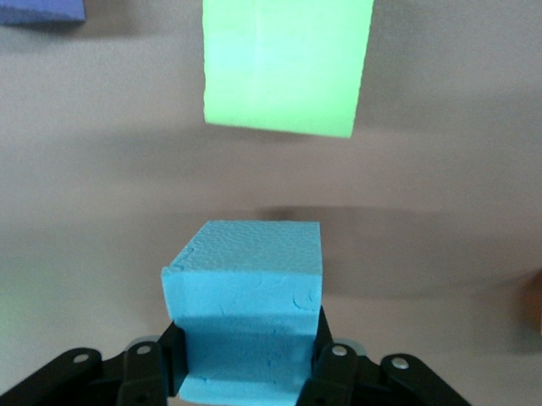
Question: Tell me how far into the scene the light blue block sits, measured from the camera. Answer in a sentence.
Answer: The light blue block appears at a camera distance of 11.6 cm.

